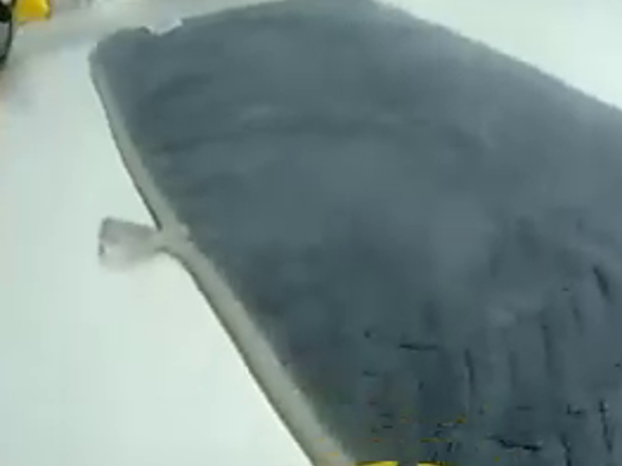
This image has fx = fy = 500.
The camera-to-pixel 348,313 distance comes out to 19 cm.
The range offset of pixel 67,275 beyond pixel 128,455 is 7 cm.
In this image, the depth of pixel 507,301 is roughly 19 cm.
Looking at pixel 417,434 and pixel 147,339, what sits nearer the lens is pixel 417,434.
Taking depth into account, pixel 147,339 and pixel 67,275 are 6 cm apart.
